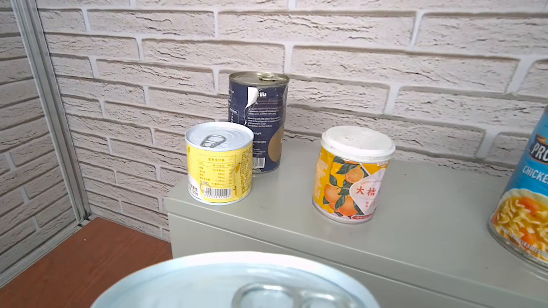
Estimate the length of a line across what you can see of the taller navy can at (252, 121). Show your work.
Actual size: about 6.8 cm
Opposite edges: (228, 119), (284, 124)
Size in pixels = sqrt((284 - 228)^2 + (124 - 119)^2) = 56 px
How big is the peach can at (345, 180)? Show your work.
Actual size: about 9.2 cm
Opposite edges: (332, 219), (363, 128)
Size in pixels = sqrt((363 - 332)^2 + (219 - 128)^2) = 96 px
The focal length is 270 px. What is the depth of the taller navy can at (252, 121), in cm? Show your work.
Distance from the camera = focal length * actual size / size in pixels = 270 * 6.8 / 56 = 32.8 cm
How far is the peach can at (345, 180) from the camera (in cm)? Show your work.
Distance from the camera = focal length * actual size / size in pixels = 270 * 9.2 / 96 = 25.9 cm
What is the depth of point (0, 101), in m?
0.62
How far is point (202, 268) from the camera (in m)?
0.10
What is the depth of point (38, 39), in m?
0.65
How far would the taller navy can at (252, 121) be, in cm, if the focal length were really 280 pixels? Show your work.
Distance from the camera = focal length * actual size / size in pixels = 280 * 6.8 / 56 = 34.0 cm
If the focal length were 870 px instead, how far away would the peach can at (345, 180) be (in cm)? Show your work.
Distance from the camera = focal length * actual size / size in pixels = 870 * 9.2 / 96 = 83.4 cm
